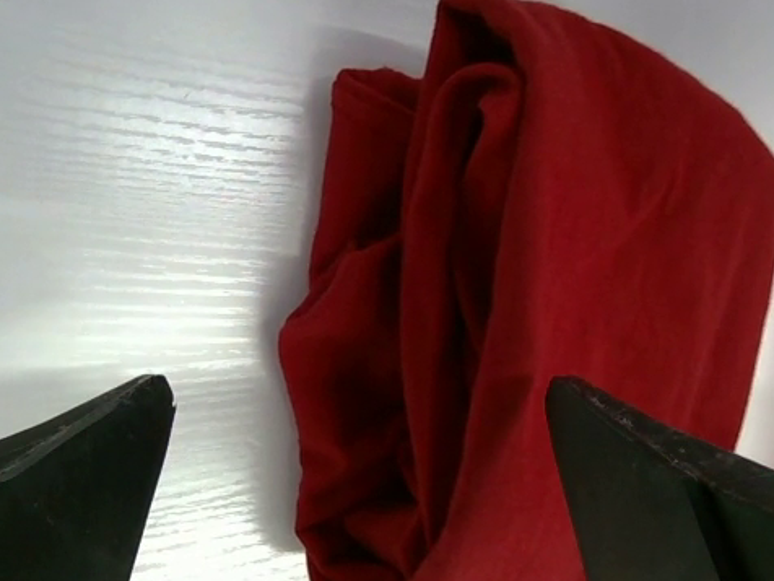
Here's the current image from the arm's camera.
Question: How much farther forward along the gripper's pointing direction is the dark red cloth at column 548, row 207 than the fingertips?
(A) 3.5 cm
(B) 7.4 cm
Answer: (A)

Question: Is the dark red cloth leftward or rightward of the gripper?
(A) left
(B) right
Answer: (B)

